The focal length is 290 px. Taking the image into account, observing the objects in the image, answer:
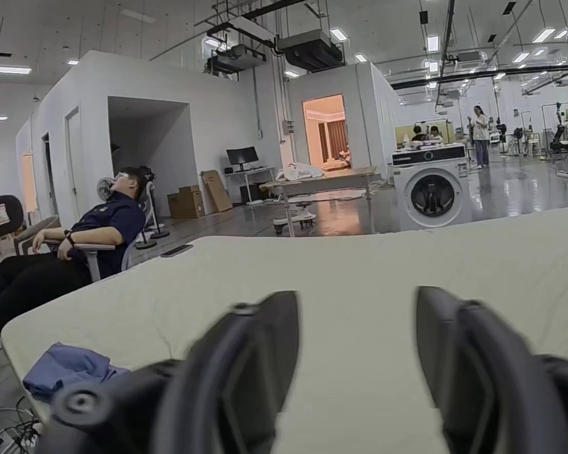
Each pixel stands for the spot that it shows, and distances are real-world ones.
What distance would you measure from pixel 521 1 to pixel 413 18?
3.622 metres

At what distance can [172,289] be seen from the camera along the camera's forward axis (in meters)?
0.933

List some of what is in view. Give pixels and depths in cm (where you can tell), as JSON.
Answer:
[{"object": "crumpled blue short-sleeved shirt", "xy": [70, 360]}, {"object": "pale green sheet-covered table", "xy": [402, 266], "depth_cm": 80.1}]

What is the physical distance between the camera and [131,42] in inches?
289.85

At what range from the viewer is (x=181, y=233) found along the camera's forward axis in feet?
15.432

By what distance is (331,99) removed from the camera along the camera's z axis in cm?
716.0

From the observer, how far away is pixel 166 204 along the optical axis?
662.2cm

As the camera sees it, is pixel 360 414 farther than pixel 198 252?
No

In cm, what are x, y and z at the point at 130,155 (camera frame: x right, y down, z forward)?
(-387.9, -153.4, 660.1)

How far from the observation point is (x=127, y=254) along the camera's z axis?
5.420 feet

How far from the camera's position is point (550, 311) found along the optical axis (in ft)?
1.252

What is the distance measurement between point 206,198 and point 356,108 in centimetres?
422.5

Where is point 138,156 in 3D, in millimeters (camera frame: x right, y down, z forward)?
(-3727, -1528, 6718)

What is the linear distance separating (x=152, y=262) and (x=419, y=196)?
1.931 meters

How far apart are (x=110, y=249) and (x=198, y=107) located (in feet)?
17.165

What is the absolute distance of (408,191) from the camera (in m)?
2.110

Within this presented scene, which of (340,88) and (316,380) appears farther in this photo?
(340,88)

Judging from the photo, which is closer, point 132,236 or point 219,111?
point 132,236
